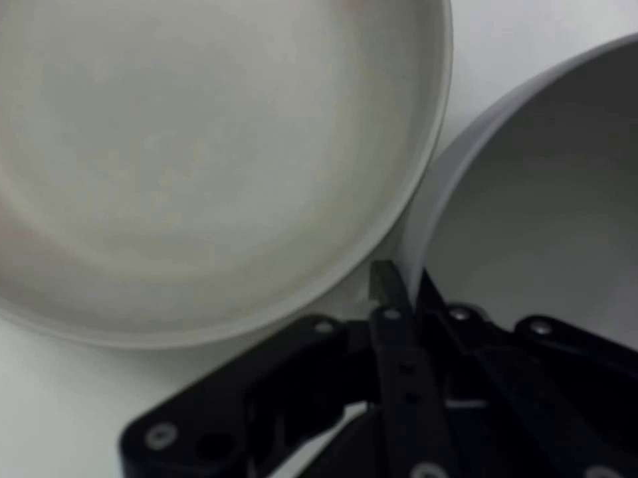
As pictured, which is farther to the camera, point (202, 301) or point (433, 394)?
point (202, 301)

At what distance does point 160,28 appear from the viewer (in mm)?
215

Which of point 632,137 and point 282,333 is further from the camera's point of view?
point 632,137

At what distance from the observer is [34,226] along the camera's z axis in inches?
8.22

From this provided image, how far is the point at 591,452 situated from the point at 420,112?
0.465 ft

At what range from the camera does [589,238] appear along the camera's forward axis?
215 millimetres

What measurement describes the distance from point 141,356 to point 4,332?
0.069m

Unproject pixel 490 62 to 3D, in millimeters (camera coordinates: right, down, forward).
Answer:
(81, -84, 233)

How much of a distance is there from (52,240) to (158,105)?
7.5 centimetres

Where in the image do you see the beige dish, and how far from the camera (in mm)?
(164,139), 218 mm

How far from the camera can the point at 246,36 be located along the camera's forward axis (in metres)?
0.216

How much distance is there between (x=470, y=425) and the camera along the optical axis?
0.298 ft

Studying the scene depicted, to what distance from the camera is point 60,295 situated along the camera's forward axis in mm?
196

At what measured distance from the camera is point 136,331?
0.190 meters

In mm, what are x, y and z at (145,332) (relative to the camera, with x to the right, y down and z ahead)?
(-67, 37, 189)

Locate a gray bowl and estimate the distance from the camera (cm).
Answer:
[589,180], 20.5 cm

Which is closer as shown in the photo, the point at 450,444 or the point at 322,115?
the point at 450,444

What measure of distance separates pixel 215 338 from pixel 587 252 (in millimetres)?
163

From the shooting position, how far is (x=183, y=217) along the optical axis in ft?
0.716
